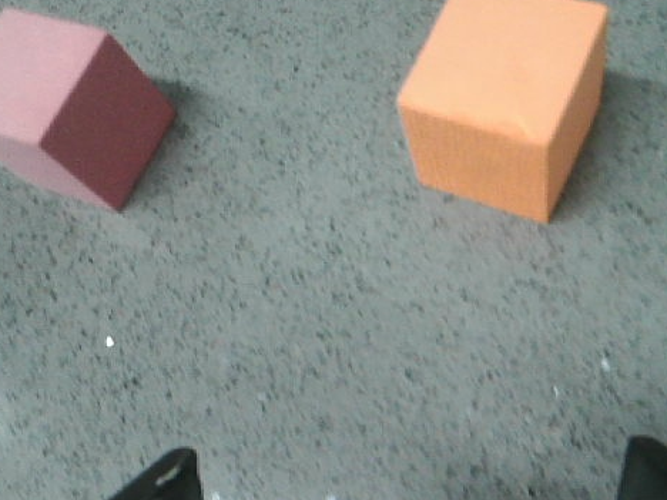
To avoid crossing, the arm entering from the image's right edge should take which object, the pink cube @ (57, 103) or the orange cube @ (500, 93)? The orange cube
A point one quarter of the way from the pink cube @ (57, 103) toward the orange cube @ (500, 93) lies on which side of the pink cube @ (57, 103), left or right? Right
